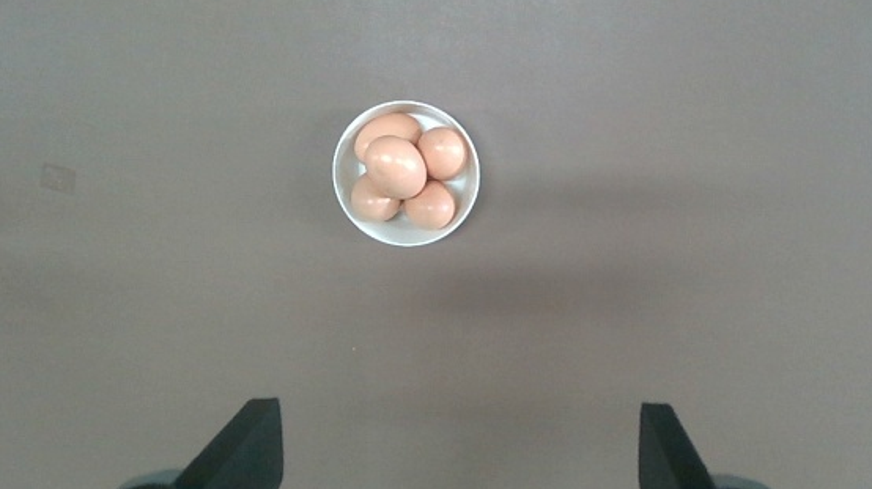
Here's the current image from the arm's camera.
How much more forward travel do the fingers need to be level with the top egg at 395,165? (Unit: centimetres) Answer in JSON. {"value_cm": 31.4}
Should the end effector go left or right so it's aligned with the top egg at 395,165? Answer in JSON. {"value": "left"}
